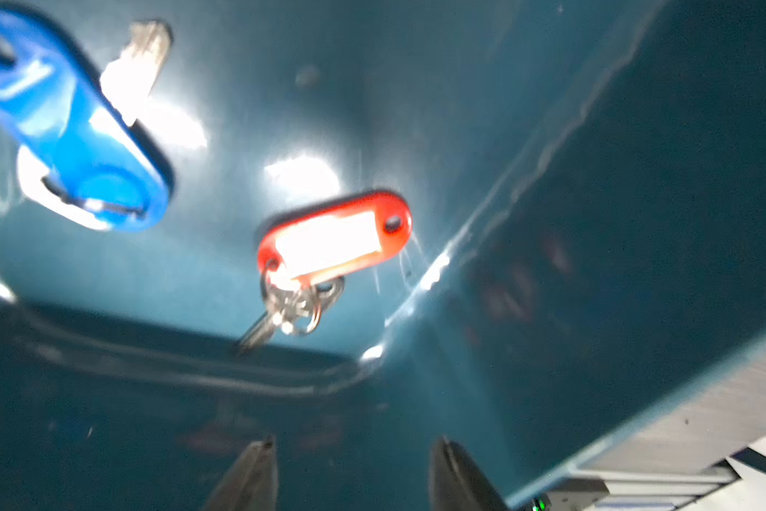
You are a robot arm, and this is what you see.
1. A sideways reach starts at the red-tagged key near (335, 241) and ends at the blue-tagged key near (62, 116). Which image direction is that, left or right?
left
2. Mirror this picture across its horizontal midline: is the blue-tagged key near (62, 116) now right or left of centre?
left
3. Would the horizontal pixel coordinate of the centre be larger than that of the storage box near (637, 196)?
no
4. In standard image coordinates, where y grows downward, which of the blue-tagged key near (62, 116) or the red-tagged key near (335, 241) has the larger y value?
the red-tagged key
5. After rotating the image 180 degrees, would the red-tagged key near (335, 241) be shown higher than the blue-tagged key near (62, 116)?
yes
